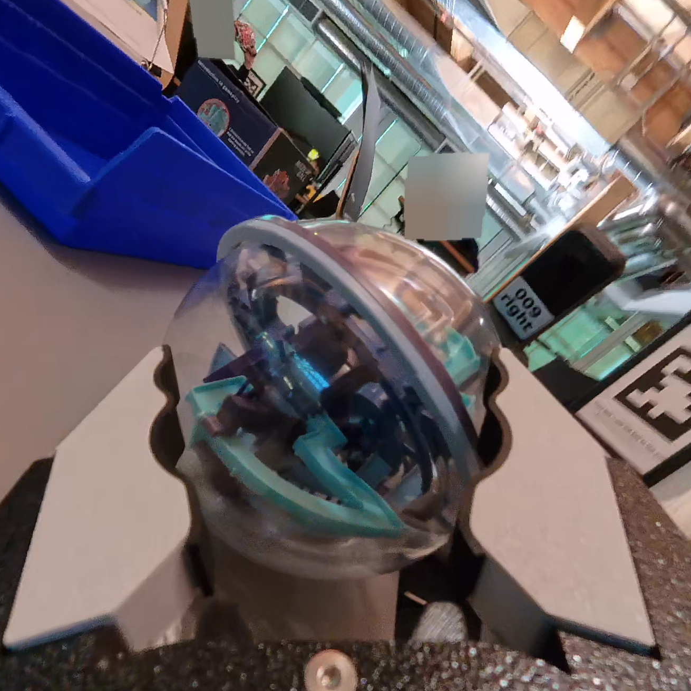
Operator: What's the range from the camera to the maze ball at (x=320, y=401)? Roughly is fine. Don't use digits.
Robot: Twelve centimetres
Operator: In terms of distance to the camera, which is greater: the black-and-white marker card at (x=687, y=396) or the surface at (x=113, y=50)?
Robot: The black-and-white marker card at (x=687, y=396)
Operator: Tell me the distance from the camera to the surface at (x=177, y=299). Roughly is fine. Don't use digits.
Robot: Thirty-six centimetres
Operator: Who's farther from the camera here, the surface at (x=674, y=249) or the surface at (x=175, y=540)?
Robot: The surface at (x=674, y=249)
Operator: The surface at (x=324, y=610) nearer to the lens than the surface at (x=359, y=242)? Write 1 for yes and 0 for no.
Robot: 0
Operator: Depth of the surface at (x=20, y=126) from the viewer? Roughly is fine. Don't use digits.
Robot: Twenty-six centimetres
